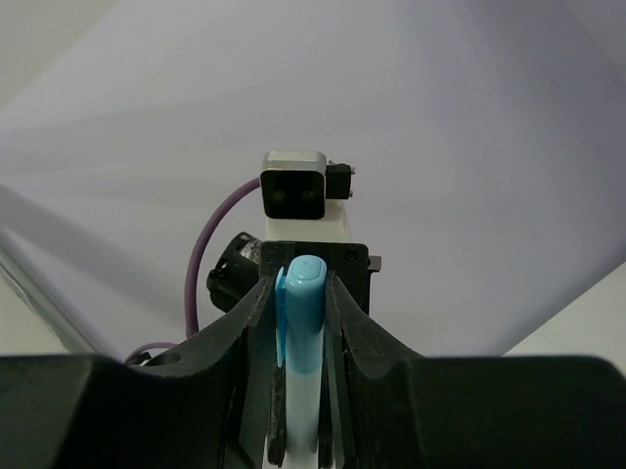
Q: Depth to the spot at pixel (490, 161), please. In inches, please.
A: about 26.9 in
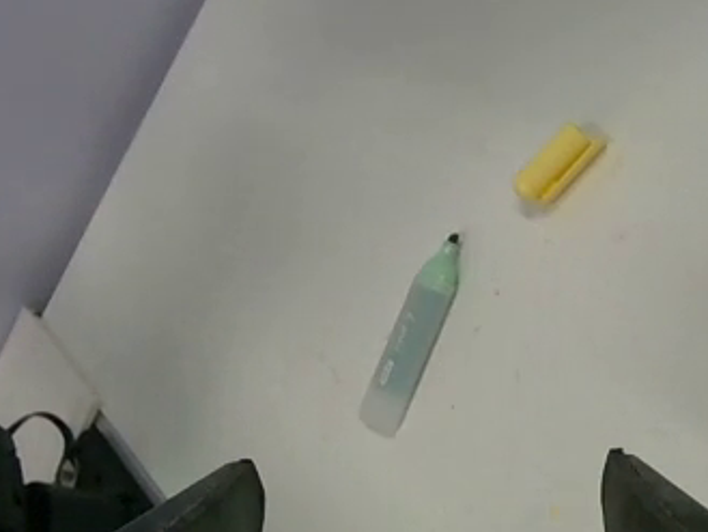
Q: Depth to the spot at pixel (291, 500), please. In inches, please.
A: about 17.7 in
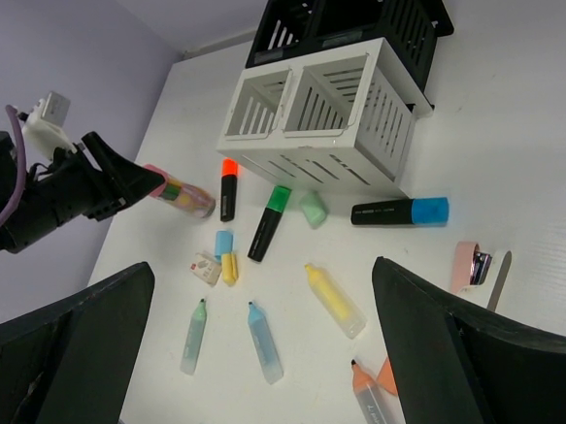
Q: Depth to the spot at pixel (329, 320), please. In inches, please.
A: about 16.7 in
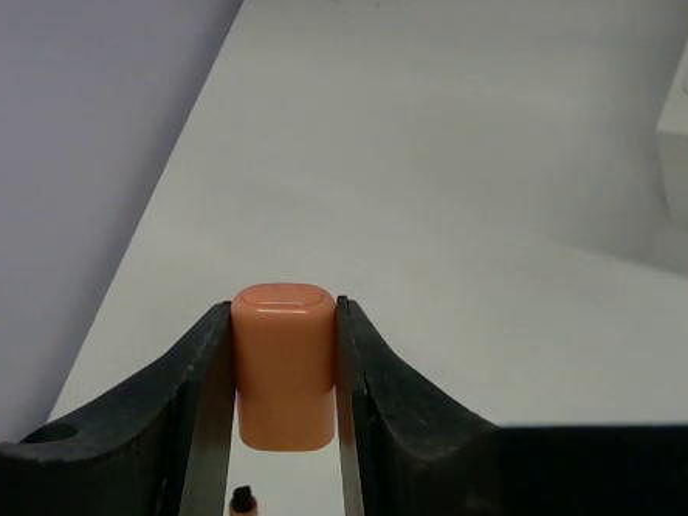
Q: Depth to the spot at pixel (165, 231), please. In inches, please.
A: about 23.9 in
